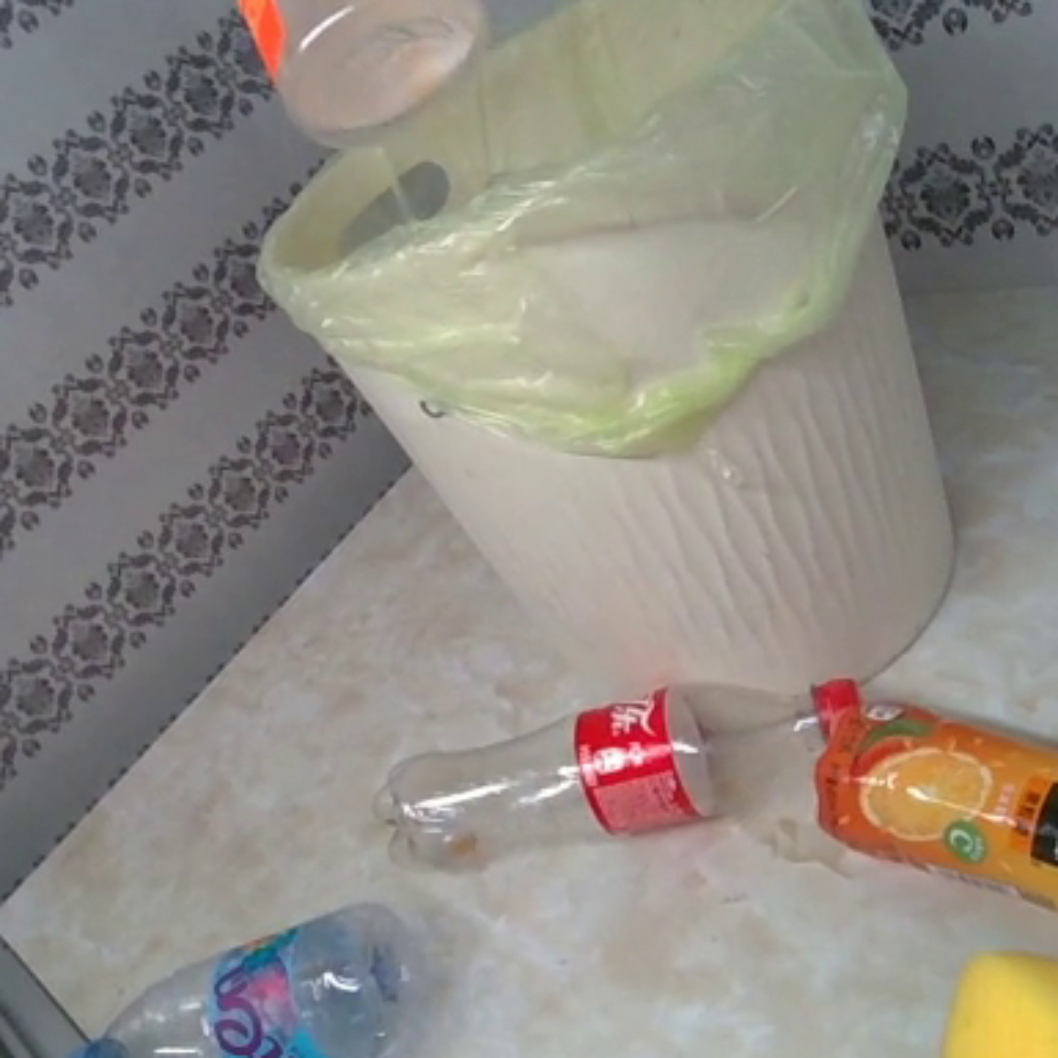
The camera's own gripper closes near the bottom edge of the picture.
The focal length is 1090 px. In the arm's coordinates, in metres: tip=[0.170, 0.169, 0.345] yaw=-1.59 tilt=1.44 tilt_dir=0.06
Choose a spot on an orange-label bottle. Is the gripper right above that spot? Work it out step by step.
Orange-label bottle: pixel (1053, 828)
Going straight down, the gripper lands: below the picture
Error right in the picture ≈ 0.097 m
Error up in the picture ≈ 0.200 m
Picture right, in the arm's axes = (cos(yaw), sin(yaw)) = (cos(-1.59), sin(-1.59)) = (-0.019, -1.000)
Picture up, in the arm's axes = (-sin(yaw), cos(yaw)) = (1.000, -0.019)
Move = error right * picture right + error up * picture up = 0.097 * (-0.019, -1.000) + 0.200 * (1.000, -0.019) = (0.198, -0.101) m
New position = tip + move = (0.170, 0.169) + (0.198, -0.101) = (0.368, 0.068) m
Length of the move = sqrt(0.198^2 + (-0.101)^2) = 0.222 m
Lined up (within 0.02 m)? 0.222 >= 0.02, so no
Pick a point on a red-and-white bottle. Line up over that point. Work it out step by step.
Red-and-white bottle: pixel (625, 768)
Going straight down, the gripper lands: below the picture
Error right in the picture ≈ -0.045 m
Error up in the picture ≈ 0.303 m
Picture right, in the arm's axes = (cos(yaw), sin(yaw)) = (cos(-1.59), sin(-1.59)) = (-0.019, -1.000)
Picture up, in the arm's axes = (-sin(yaw), cos(yaw)) = (1.000, -0.019)
Move = error right * picture right + error up * picture up = -0.045 * (-0.019, -1.000) + 0.303 * (1.000, -0.019) = (0.304, 0.039) m
New position = tip + move = (0.170, 0.169) + (0.304, 0.039) = (0.474, 0.208) m
Length of the move = sqrt(0.304^2 + 0.039^2) = 0.306 m
Lined up before moving (within 0.02 m)? 0.306 >= 0.02, so no
